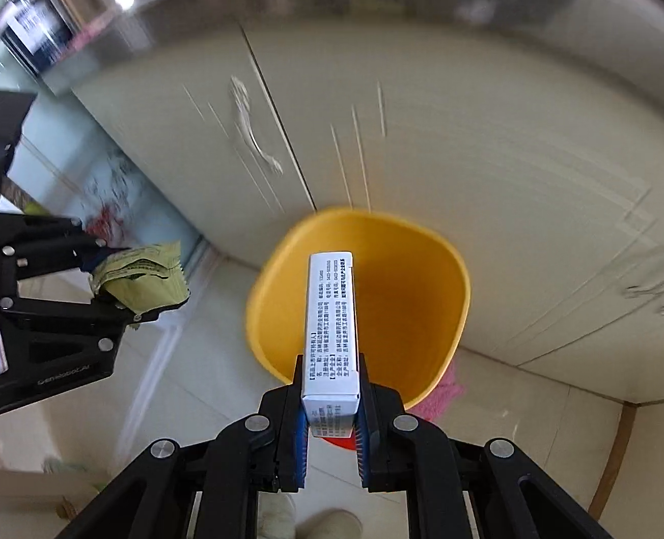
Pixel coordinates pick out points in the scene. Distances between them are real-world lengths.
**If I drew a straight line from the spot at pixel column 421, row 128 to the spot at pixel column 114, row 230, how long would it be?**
Around 71.1 cm

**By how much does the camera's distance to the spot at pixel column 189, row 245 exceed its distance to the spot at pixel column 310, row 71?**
Around 68.4 cm

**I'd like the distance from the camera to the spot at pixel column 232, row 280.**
Around 92.8 cm

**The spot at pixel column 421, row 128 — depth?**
Around 21.2 cm

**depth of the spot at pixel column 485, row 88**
Around 15.3 cm

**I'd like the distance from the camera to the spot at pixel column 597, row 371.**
Around 42.5 cm

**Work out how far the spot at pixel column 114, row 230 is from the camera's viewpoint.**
Around 61.3 cm

